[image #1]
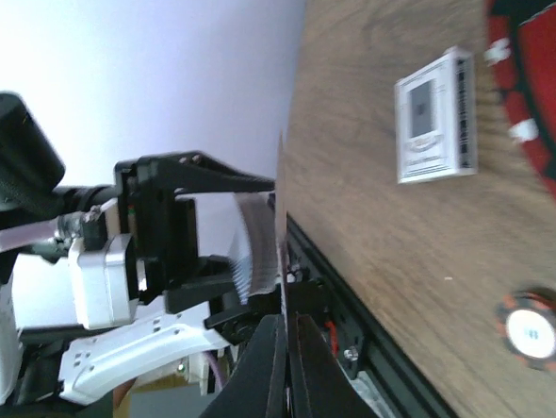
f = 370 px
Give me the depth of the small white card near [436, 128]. around 10.7 inches
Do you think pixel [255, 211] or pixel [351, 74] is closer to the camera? pixel [255, 211]
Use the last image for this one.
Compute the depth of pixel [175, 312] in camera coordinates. around 10.0 inches
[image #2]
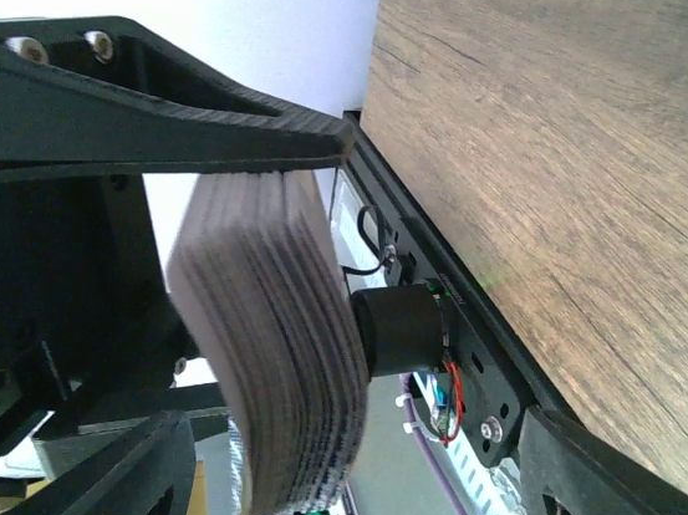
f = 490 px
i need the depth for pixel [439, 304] around 13.0 inches
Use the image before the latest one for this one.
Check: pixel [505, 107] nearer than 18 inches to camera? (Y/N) Y
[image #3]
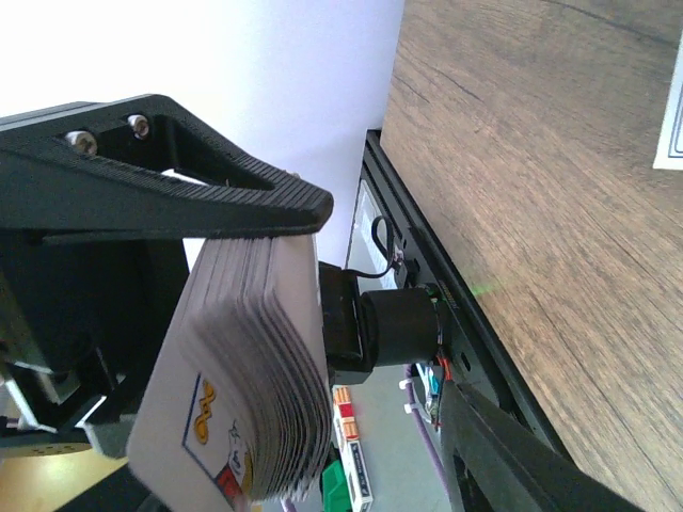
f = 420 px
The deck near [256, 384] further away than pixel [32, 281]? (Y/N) N
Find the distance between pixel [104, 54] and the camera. around 17.4 inches
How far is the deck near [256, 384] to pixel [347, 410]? around 25.5 inches
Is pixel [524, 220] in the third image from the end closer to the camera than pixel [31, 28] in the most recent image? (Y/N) Y
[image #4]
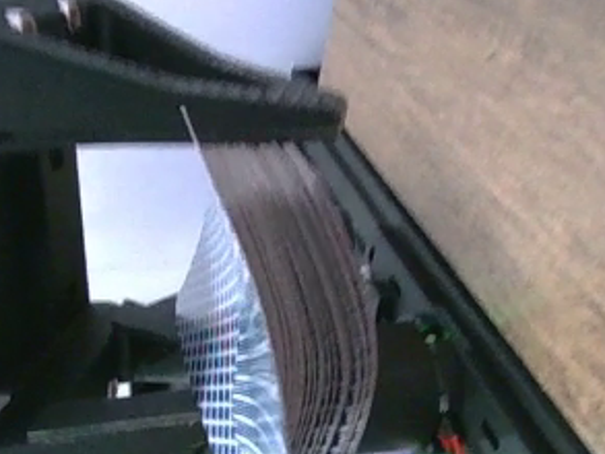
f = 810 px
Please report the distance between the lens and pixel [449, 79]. around 15.7 inches
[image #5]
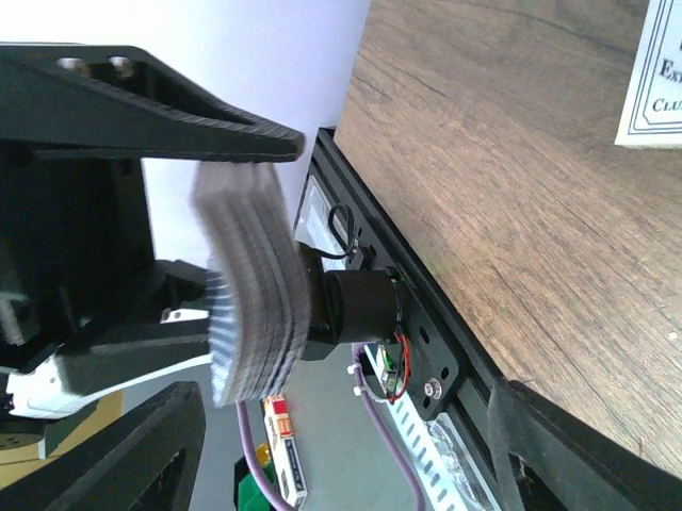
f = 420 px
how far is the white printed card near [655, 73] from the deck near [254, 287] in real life around 7.2 inches
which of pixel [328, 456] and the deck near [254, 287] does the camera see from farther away pixel [328, 456]
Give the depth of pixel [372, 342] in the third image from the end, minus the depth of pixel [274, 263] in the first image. 3.7 inches
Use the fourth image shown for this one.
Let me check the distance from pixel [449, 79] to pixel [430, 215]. around 2.7 inches
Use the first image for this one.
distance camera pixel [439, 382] around 11.7 inches
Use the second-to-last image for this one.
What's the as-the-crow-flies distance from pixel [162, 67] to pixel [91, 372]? around 3.0 inches
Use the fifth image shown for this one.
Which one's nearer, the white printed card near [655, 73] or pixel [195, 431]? pixel [195, 431]
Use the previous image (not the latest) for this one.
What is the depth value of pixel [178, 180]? around 25.8 inches
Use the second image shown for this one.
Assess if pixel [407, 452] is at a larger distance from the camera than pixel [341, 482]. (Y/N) Y
